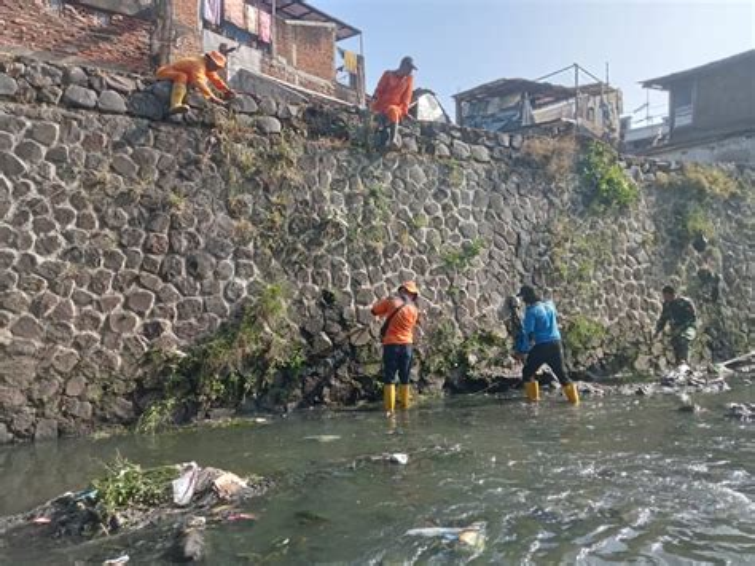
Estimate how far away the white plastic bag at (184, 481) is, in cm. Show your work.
Endpoints: (193, 461), (180, 506)
Real size ≈ 34.2 cm
Size in the image = sqrt((193 - 180)^2 + (506 - 461)^2) = 47 px
Focal length ≈ 680 px
Distance from the camera = focal length * real size / size in the image = 680 * 34.2 / 47 = 494.8 cm
